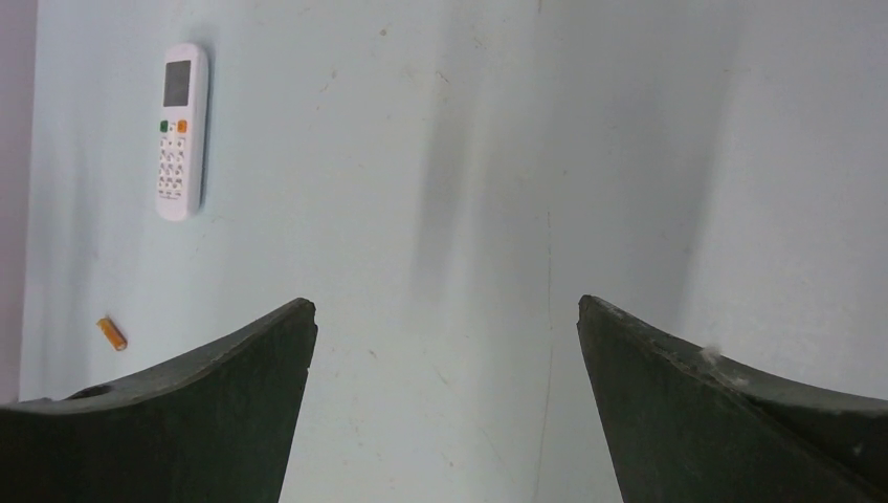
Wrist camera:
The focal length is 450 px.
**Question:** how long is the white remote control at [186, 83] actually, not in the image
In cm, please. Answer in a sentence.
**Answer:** The estimated length of the white remote control at [186, 83] is 14.3 cm.

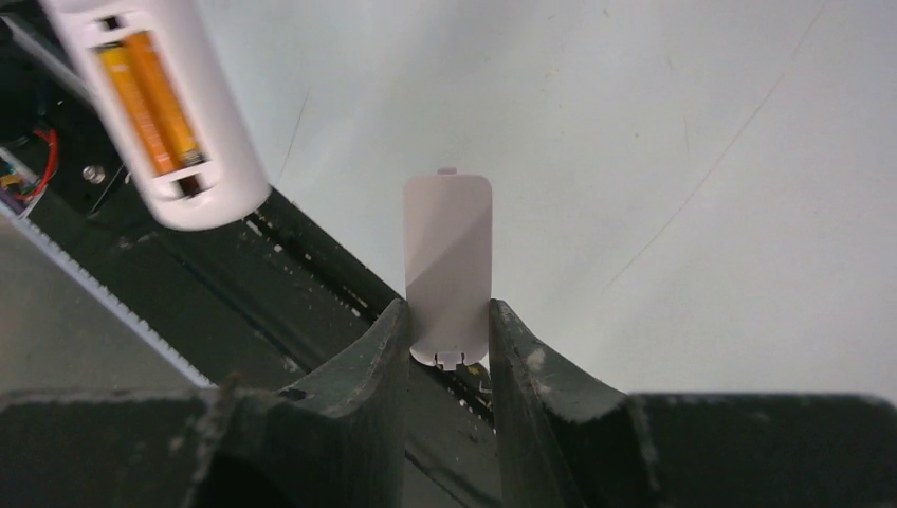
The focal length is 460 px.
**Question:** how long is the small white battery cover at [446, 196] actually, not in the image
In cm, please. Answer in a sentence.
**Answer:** The estimated length of the small white battery cover at [446, 196] is 6.8 cm.

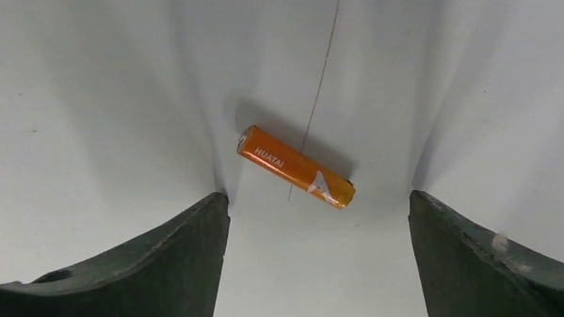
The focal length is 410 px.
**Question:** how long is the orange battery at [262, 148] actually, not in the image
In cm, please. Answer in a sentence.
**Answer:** The estimated length of the orange battery at [262, 148] is 4.4 cm.

